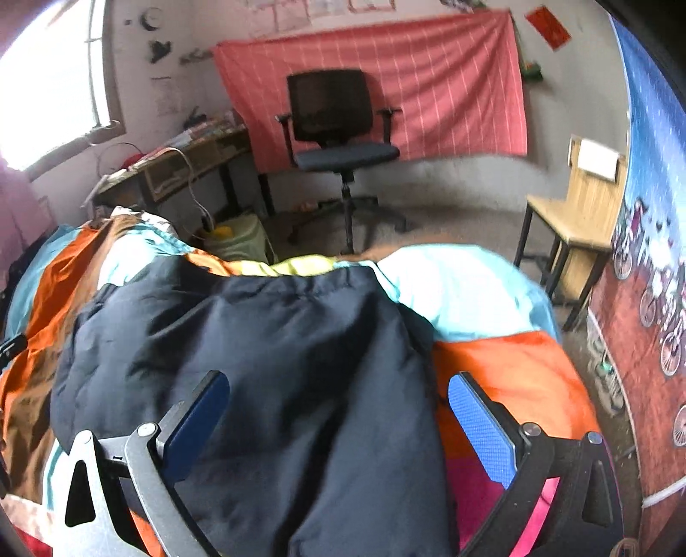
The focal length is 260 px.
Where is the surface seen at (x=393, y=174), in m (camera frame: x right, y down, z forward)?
(0.354, -0.804, 1.555)

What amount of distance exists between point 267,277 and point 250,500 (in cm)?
20.6

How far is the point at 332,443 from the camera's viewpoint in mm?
162

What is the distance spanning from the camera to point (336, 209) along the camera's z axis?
4.773 feet

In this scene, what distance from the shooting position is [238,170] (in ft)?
5.302

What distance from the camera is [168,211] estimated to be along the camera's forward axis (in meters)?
1.141

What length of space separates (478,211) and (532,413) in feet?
5.610

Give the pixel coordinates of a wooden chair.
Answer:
(575,215)

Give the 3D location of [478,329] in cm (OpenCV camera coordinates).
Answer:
(18.2, 4.0, 31.0)

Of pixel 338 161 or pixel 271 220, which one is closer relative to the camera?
pixel 338 161

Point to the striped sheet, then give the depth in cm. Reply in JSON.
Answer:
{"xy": [505, 368], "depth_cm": 25.7}

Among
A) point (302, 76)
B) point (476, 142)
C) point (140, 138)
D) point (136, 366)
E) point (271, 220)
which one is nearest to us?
point (136, 366)

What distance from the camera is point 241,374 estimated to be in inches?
6.62

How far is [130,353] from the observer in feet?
0.535

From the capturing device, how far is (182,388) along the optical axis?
0.527ft

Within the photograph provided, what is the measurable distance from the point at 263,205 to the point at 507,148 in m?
1.750

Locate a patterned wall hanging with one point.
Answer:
[644, 300]

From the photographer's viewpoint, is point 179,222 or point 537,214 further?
point 179,222

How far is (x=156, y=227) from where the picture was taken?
60.1cm

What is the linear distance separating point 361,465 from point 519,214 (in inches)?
78.18
